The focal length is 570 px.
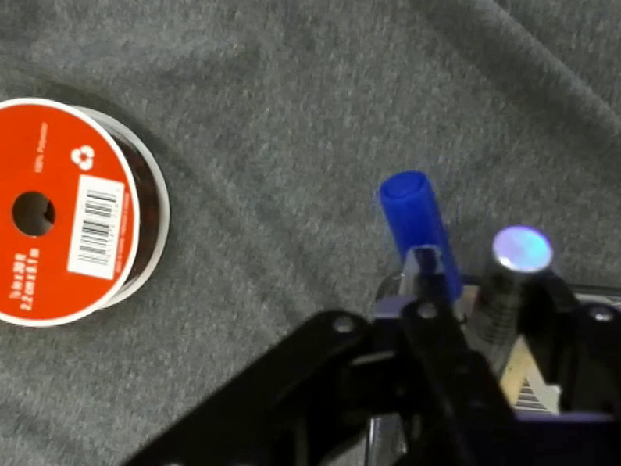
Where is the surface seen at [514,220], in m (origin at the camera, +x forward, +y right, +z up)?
(0.258, 0.095, 0.006)

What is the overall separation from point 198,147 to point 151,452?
210 mm

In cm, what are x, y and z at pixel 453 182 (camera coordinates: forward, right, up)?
(26.2, 6.7, 2.4)

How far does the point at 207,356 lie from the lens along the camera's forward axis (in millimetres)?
296

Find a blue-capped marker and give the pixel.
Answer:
(413,213)

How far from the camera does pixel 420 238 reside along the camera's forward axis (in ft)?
0.578

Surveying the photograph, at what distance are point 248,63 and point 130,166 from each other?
71 millimetres

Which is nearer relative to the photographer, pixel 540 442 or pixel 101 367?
pixel 540 442

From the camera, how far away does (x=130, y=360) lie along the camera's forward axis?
30.5 cm

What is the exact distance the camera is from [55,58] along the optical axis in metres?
0.291

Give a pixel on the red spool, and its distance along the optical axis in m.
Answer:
(66, 215), 0.274 m

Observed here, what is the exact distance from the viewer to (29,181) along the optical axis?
0.275 m

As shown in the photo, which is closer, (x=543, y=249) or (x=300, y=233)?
(x=543, y=249)

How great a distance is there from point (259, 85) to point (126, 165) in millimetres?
70

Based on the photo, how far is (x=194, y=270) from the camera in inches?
11.50

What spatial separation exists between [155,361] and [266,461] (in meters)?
0.229

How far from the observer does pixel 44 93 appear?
0.966 ft

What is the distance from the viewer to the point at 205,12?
10.80 inches

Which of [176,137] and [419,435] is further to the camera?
[176,137]
